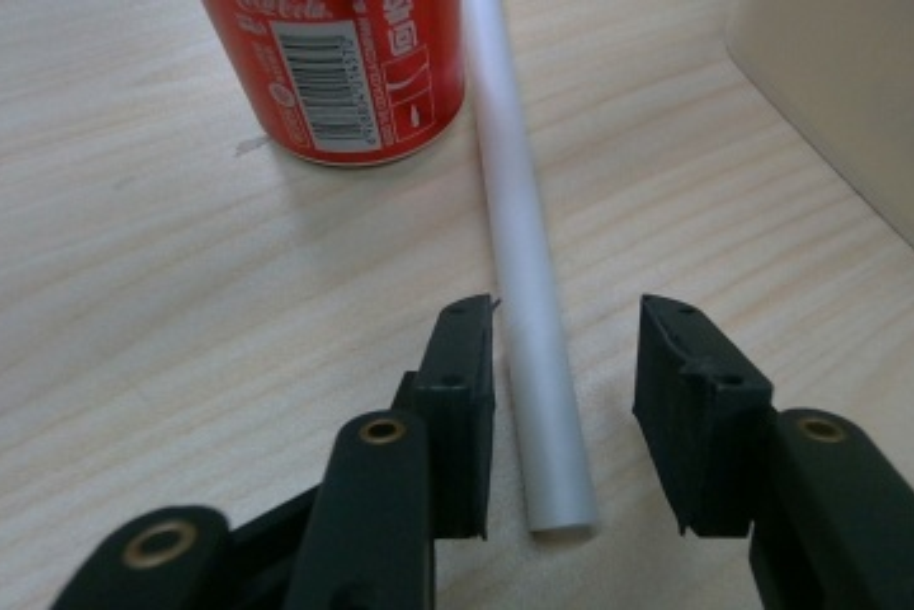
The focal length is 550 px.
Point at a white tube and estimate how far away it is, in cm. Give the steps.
Pixel: (526, 278)
Opposite edges: (495, 274), (551, 266)
Size in pixels = √((551 − 495)² + (274 − 266)²) = 57 px
Actual size ≈ 1.3 cm
Depth = focal length × actual size / size in pixels = 550 × 1.3 / 57 = 12.5 cm
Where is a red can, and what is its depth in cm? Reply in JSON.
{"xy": [336, 77], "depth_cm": 11.4}
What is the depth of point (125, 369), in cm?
11.2
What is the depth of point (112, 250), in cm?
12.6
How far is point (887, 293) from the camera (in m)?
0.13
